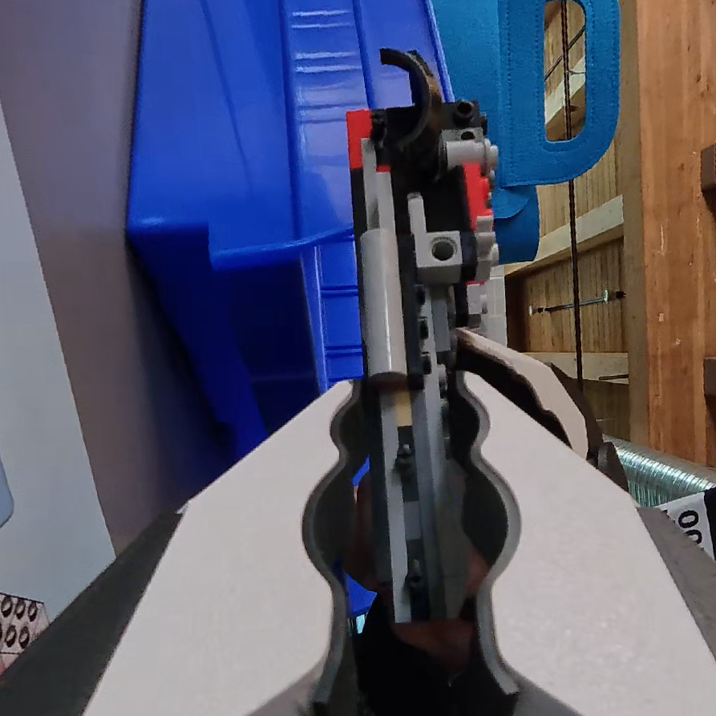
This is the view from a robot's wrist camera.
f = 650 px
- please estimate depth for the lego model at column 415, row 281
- The lego model at column 415, row 281 has a depth from the camera of 14.1cm.
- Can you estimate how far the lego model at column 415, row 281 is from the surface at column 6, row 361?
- The estimated distance from the lego model at column 415, row 281 to the surface at column 6, row 361 is 7.8cm.
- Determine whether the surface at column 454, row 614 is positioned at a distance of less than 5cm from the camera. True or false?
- false
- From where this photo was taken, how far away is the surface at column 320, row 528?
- The surface at column 320, row 528 is at a depth of 9.4cm.
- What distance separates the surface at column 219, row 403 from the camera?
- The z-distance from the camera to the surface at column 219, row 403 is 28.0cm.
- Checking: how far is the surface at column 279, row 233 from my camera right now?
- Relative to the camera, the surface at column 279, row 233 sits at a depth of 19.5cm.
